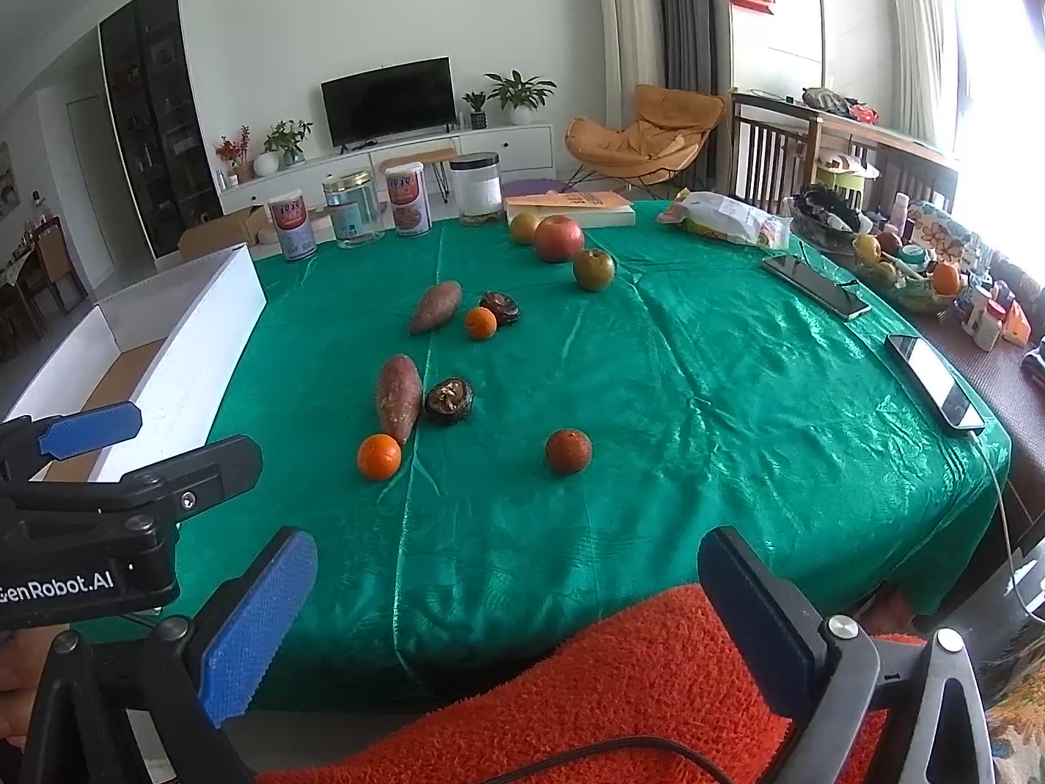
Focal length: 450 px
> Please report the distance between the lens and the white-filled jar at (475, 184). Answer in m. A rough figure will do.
Around 0.68m.
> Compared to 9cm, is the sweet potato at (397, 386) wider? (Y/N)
N.
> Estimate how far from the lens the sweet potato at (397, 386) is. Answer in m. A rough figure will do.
Around 0.35m.
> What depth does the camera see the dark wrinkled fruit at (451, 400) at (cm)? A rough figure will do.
Around 35cm.
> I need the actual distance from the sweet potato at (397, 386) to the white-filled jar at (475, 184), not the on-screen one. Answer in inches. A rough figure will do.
Around 19in.
